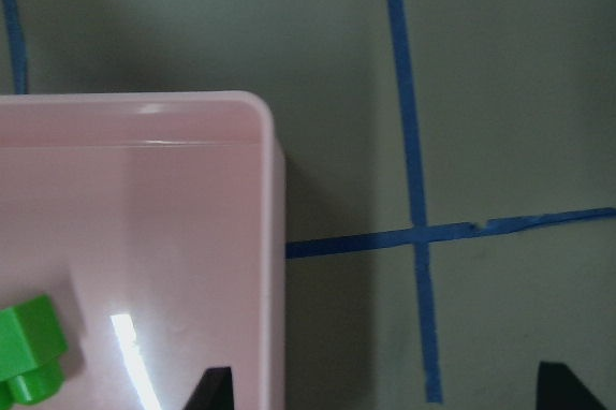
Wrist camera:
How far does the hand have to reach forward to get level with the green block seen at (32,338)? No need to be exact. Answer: Roughly 12 centimeters ahead of the tips.
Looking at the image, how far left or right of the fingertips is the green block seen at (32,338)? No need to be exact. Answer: 19 centimeters to the left to line up with the green block seen at (32,338).
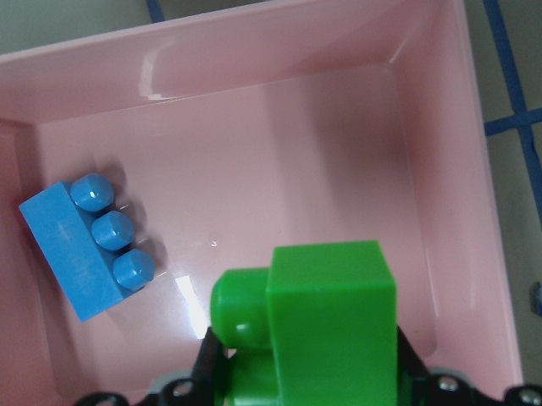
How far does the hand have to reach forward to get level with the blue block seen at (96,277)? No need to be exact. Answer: Roughly 10 centimeters ahead of the tips.
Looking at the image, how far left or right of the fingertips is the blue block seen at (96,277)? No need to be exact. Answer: 13 centimeters to the left to line up with the blue block seen at (96,277).
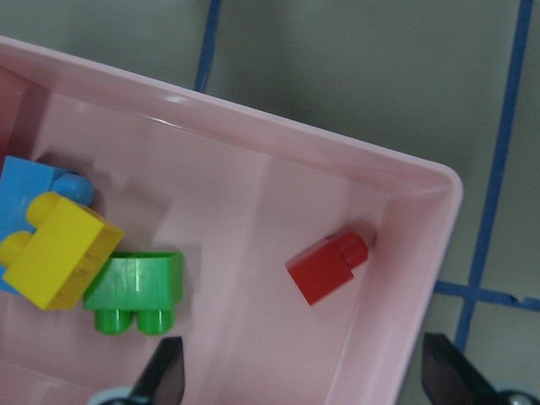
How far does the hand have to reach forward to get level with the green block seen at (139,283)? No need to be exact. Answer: Roughly 11 centimeters ahead of the tips.
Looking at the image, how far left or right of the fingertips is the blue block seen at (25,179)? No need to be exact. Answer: 19 centimeters to the left to line up with the blue block seen at (25,179).
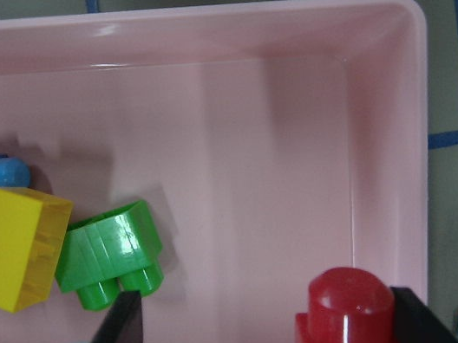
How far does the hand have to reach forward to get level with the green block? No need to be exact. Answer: Roughly 9 centimeters ahead of the tips.
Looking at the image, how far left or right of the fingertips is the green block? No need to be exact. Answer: 9 centimeters to the left to line up with the green block.
